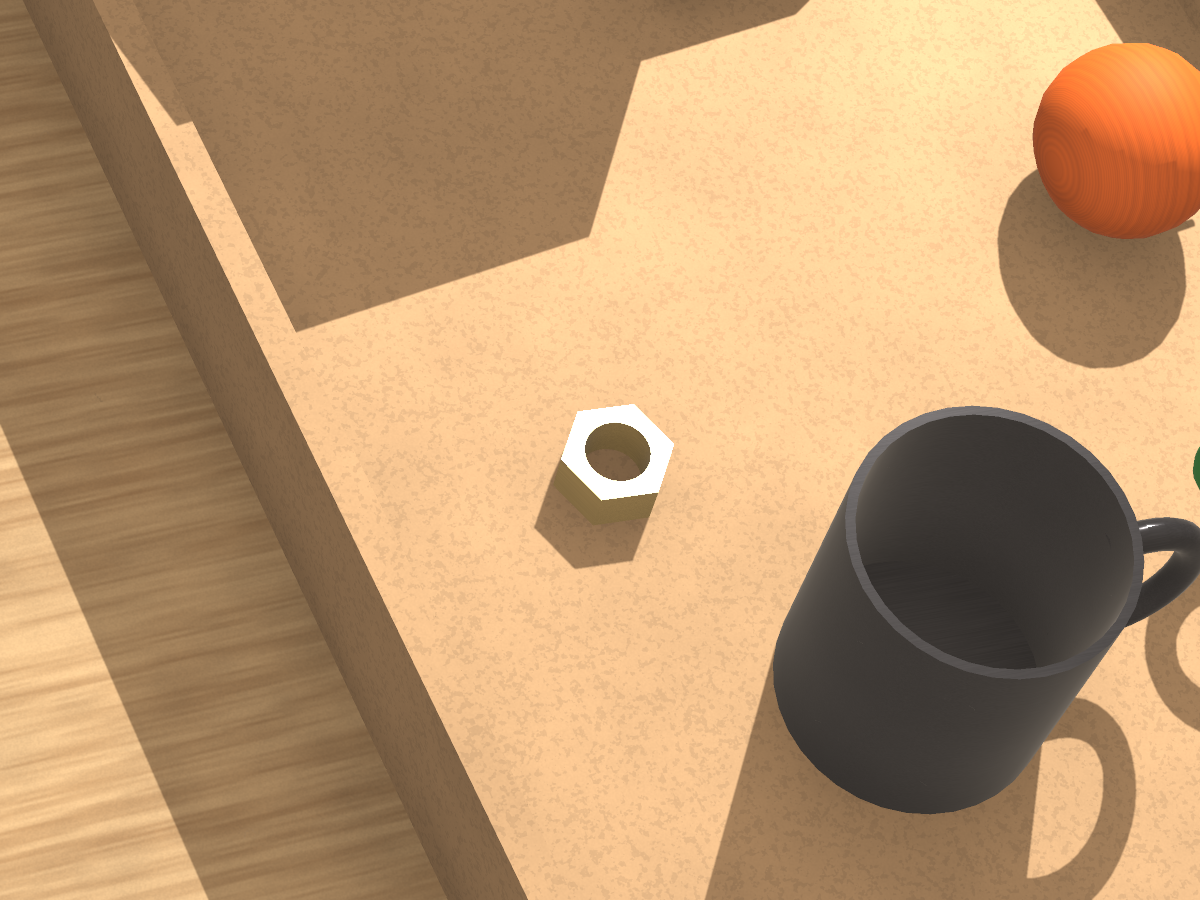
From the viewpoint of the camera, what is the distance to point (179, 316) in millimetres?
962

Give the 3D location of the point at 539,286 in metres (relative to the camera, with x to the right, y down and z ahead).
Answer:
(-0.020, -0.054, 0.996)

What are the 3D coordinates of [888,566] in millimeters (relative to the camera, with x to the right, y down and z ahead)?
(91, 37, 961)

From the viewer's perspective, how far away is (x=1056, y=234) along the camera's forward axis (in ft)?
3.412

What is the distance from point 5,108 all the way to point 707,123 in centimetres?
23.6

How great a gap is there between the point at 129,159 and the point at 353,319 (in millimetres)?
87

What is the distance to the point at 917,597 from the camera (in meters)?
0.957

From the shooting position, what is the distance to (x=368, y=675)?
0.891 metres

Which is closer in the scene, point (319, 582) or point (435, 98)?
point (319, 582)

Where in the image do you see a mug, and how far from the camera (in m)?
(976, 585), 0.962 m

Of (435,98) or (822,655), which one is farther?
(435,98)

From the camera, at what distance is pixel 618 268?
1004 millimetres

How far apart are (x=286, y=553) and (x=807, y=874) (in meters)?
0.186

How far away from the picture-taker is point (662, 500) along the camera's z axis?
3.162ft

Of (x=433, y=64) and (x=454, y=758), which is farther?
(x=433, y=64)

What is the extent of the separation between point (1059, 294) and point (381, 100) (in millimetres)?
238

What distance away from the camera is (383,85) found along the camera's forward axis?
1025 millimetres

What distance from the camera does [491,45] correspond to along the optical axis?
1041mm
